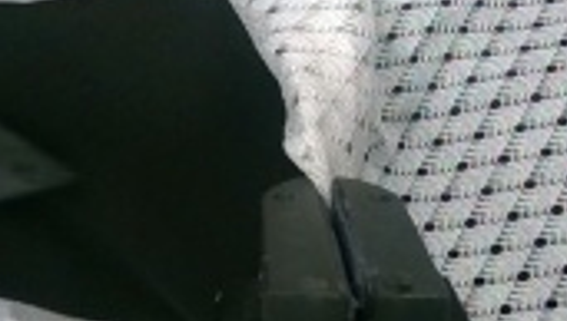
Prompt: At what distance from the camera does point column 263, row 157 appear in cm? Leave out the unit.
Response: 17.0

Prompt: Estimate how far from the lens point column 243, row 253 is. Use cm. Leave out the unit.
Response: 16.7

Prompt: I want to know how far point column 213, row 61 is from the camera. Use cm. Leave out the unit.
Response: 17.2

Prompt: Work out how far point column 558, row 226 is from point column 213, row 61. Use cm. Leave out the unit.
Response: 9.1

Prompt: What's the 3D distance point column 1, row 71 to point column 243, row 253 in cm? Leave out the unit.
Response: 7.0

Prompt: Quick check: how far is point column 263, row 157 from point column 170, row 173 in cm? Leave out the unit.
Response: 2.2

